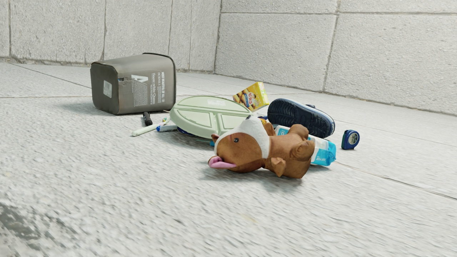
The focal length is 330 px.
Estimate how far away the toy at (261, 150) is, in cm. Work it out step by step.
Endpoints: (211, 136), (314, 149)
Real size ~ 20.1 cm
Size in pixels = sqrt((314 - 211)**2 + (149 - 136)**2) = 104 px
Depth = focal length * real size / size in pixels = 330 * 20.1 / 104 = 63.8 cm
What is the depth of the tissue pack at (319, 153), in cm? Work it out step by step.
Endpoints: (274, 129), (336, 150)
Real size ~ 15.0 cm
Size in pixels = sqrt((336 - 274)**2 + (150 - 129)**2) = 65 px
Depth = focal length * real size / size in pixels = 330 * 15.0 / 65 = 76.2 cm
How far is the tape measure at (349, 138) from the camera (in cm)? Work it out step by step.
Endpoints: (350, 129), (350, 149)
Real size ~ 5.6 cm
Size in pixels = 149 - 129 = 20 px
Depth = focal length * real size / size in pixels = 330 * 5.6 / 20 = 92.4 cm
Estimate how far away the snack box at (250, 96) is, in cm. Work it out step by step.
Endpoints: (234, 100), (264, 86)
Real size ~ 12.1 cm
Size in pixels = sqrt((264 - 234)**2 + (100 - 86)**2) = 33 px
Depth = focal length * real size / size in pixels = 330 * 12.1 / 33 = 121.0 cm
